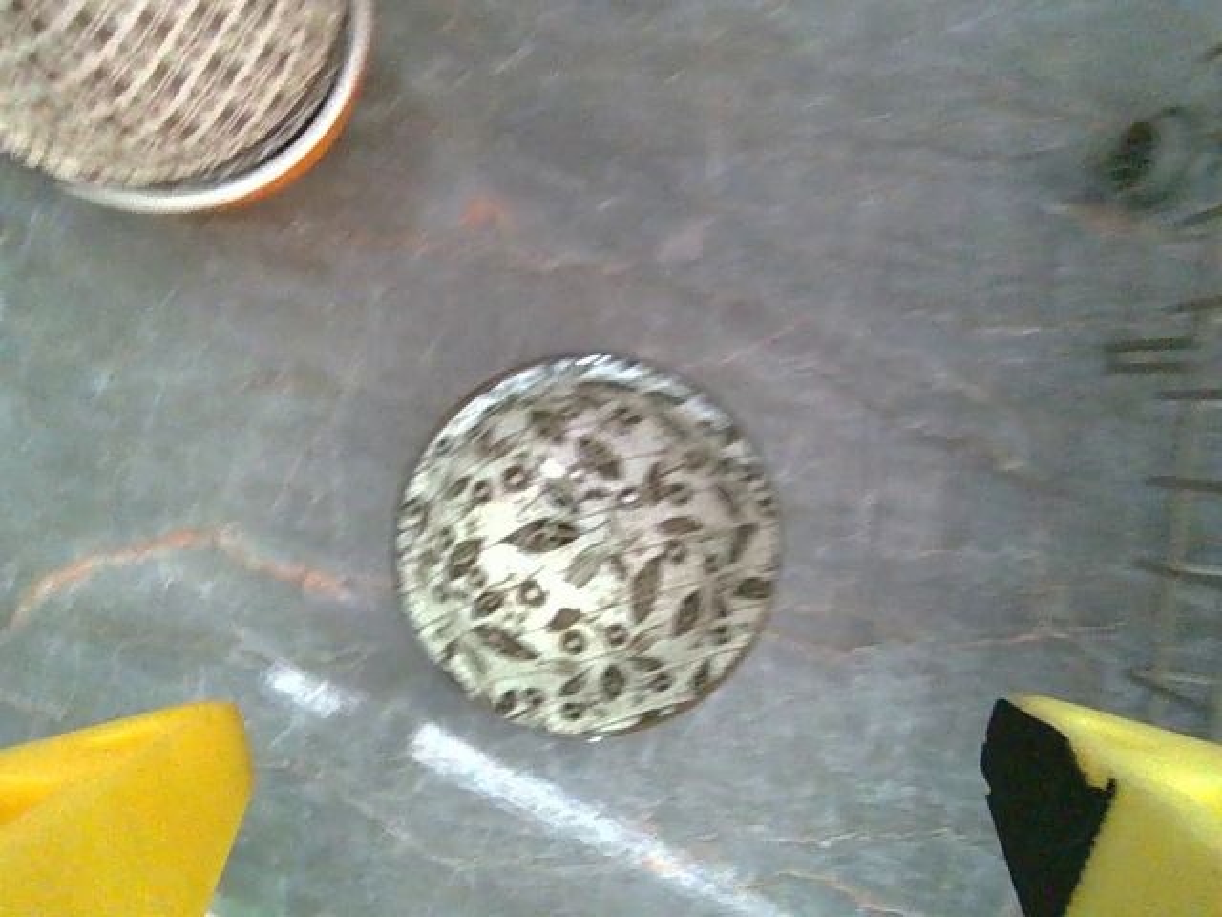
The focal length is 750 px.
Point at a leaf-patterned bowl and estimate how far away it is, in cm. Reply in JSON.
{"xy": [589, 545], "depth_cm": 28.4}
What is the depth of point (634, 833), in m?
0.290
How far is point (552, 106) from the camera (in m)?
0.277
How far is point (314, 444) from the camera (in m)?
0.276
